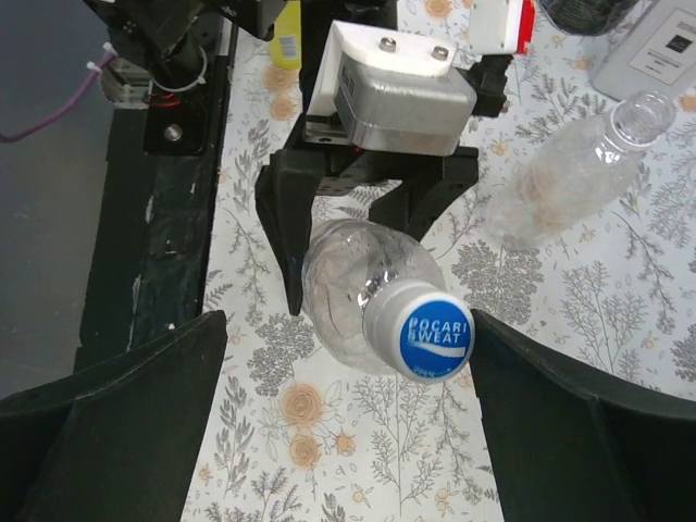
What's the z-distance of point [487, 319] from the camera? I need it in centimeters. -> 13.2 cm
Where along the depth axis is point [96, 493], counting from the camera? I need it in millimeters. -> 75 mm
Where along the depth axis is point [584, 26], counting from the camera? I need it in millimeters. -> 463 mm
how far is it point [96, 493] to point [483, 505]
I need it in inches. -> 15.6 in
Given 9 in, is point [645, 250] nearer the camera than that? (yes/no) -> No
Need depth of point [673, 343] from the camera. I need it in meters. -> 0.408 m
